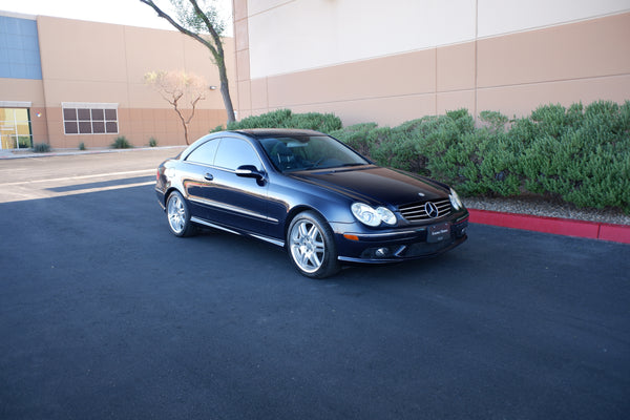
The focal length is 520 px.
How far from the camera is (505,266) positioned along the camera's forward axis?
5.66 meters

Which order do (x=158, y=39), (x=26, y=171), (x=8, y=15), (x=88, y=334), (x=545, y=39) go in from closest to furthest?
(x=88, y=334), (x=545, y=39), (x=26, y=171), (x=8, y=15), (x=158, y=39)

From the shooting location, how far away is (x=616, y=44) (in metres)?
8.64

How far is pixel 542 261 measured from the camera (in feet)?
18.9

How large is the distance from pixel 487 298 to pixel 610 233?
9.72 ft

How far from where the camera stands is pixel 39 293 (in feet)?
16.6

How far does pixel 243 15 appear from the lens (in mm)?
17094

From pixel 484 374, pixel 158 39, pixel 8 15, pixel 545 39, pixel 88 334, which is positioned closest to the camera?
pixel 484 374

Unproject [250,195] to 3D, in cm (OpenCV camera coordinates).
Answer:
(-75, -16, 602)

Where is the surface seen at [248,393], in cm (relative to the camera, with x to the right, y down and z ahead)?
(-40, 110, 312)

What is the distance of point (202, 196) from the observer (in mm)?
6805

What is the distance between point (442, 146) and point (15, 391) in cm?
710

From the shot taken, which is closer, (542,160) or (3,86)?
(542,160)

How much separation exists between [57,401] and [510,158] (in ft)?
21.9

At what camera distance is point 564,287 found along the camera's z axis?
4.93 meters

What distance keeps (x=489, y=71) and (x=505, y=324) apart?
7.53 m

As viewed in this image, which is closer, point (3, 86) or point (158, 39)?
point (3, 86)

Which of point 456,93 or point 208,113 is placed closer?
point 456,93

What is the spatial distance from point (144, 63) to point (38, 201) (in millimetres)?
31168

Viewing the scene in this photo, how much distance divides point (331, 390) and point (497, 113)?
7.02 meters

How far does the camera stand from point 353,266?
5.13m

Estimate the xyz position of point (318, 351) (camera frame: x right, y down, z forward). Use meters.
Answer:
(0.03, 1.00, 3.68)

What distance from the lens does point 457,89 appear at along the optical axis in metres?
10.9
